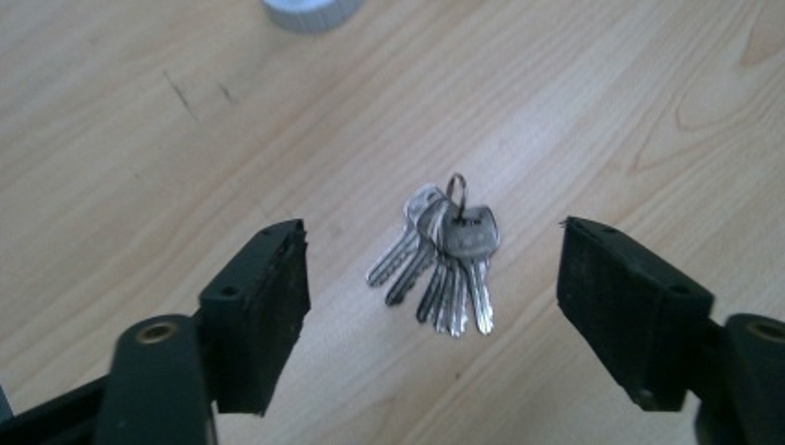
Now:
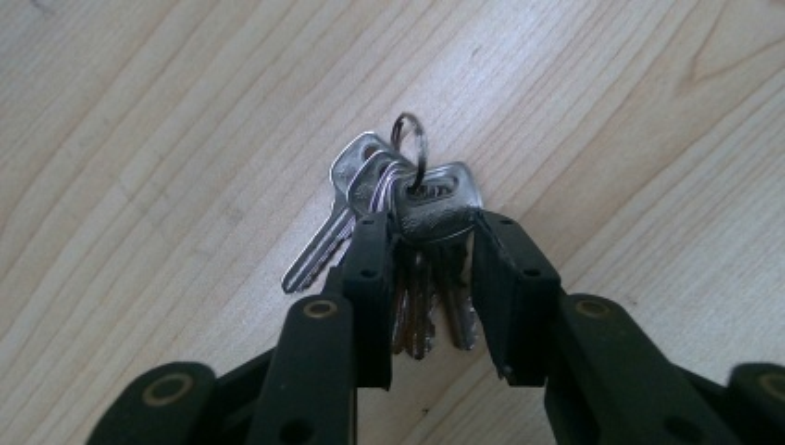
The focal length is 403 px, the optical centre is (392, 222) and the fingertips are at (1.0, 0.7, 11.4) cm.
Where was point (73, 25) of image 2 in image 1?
[248, 110]
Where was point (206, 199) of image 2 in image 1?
[318, 220]
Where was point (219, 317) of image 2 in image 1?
[317, 299]
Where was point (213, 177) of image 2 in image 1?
[325, 206]
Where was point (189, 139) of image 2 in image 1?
[312, 182]
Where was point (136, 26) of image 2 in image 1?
[288, 113]
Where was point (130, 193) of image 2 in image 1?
[267, 213]
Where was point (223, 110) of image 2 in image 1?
[337, 166]
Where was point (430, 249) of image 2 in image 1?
[464, 259]
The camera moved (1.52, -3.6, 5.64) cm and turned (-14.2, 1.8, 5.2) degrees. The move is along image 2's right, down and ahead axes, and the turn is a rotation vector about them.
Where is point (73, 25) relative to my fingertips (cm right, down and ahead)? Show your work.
Same point in image 1: (248, 110)
Lens distortion: small
Corrected for the turn = (248, 110) rotated by (14.2, -1.8, -5.2) degrees = (202, 6)
Disparity in x = 202 - 73 = 129 px
Pixels from centre = 202 - 392 = -190 px
Depth = (focal length · move right - pixels from centre · move ahead) / disparity = (403 · 1.52 - (-190) · 5.64) / 129 = (612.56 - (-1071.6)) / 129 = 1684.16 / 129 = 13.1 cm
Right of the camera = (x - centre x) · depth / focal length = (73 - 392) · 13.1 / 403 = -10.4 cm
Down from the camera = (y - centre y) · depth / focal length = (25 - 222) · 13.1 / 403 = -6.4 cm
Offset = (right, down, depth) - fingertips = (-10.4, -6.4, 13.1) - (1.0, 0.7, 11.4) = (-11.4, -7.1, 1.7) cm
If I closed now, would that point be between the fingertips? no
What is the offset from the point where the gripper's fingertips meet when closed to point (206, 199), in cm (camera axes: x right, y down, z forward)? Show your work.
Same point in image 1: (318, 220)
Lens distortion: small
Corrected for the turn = (318, 220) rotated by (14.2, -1.8, -5.2) degrees = (298, 125)
Disparity in x = 298 - 206 = 92 px
Pixels from centre = 298 - 392 = -94 px
Depth = (focal length · move right - pixels from centre · move ahead) / disparity = (403 · 1.52 - (-94) · 5.64) / 92 = (612.56 - (-530.16)) / 92 = 1142.72 / 92 = 12.4 cm
Right of the camera = (x - centre x) · depth / focal length = (206 - 392) · 12.4 / 403 = -5.7 cm
Down from the camera = (y - centre y) · depth / focal length = (199 - 222) · 12.4 / 403 = -0.7 cm
Offset = (right, down, depth) - fingertips = (-5.7, -0.7, 12.4) - (1.0, 0.7, 11.4) = (-6.7, -1.4, 1.0) cm
If I closed now, would that point be between the fingertips? no
